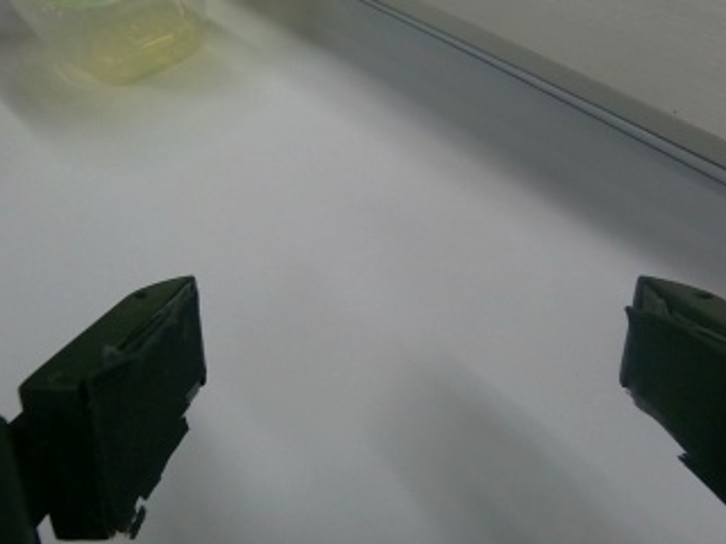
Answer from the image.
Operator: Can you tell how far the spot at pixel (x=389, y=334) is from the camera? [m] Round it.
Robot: It's about 0.16 meters away.
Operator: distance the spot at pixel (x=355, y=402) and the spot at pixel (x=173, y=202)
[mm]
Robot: roughly 108 millimeters
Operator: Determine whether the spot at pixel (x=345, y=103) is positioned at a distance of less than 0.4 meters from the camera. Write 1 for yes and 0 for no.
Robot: 1
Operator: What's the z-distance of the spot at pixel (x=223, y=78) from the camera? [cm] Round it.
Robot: Looks like 23 centimeters.
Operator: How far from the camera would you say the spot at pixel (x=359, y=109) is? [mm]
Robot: Close to 213 millimeters.
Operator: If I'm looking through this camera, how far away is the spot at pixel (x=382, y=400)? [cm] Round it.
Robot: Roughly 14 centimeters.
